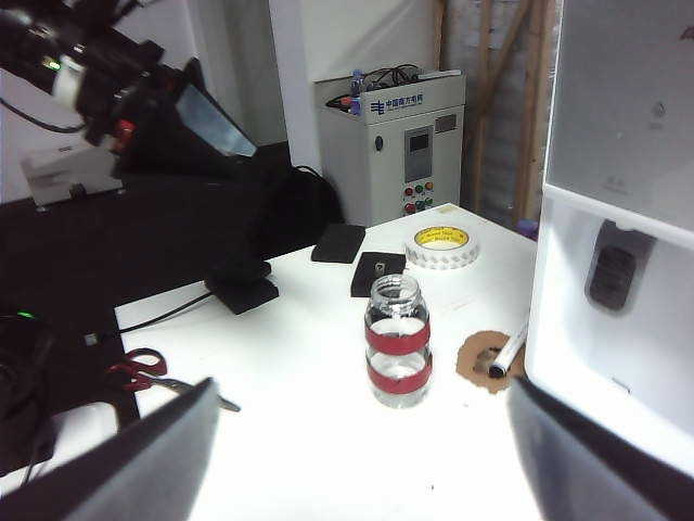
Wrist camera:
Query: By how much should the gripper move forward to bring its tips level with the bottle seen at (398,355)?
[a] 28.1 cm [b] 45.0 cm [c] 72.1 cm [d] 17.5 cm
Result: [a] 28.1 cm
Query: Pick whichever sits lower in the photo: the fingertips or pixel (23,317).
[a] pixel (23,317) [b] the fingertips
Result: [b] the fingertips
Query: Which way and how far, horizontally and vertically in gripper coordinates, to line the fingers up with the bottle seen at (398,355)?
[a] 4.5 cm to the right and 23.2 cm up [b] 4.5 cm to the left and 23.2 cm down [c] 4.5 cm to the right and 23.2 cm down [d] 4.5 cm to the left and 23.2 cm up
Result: [c] 4.5 cm to the right and 23.2 cm down
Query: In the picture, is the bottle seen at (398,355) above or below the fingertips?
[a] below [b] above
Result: [b] above
